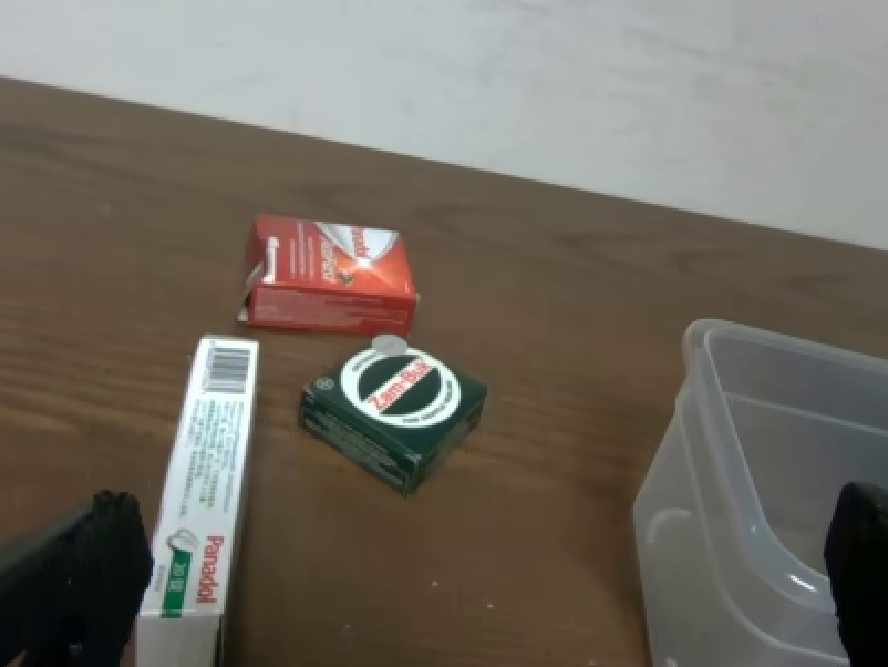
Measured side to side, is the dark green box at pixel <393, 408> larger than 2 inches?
yes
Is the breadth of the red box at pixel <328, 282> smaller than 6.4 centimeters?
no
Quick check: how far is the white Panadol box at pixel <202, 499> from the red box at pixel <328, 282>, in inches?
6.5 inches
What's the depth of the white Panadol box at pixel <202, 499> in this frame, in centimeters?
22.6 centimeters
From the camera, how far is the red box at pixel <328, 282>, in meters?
0.378 meters
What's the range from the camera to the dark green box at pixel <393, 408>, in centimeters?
31.9 centimeters
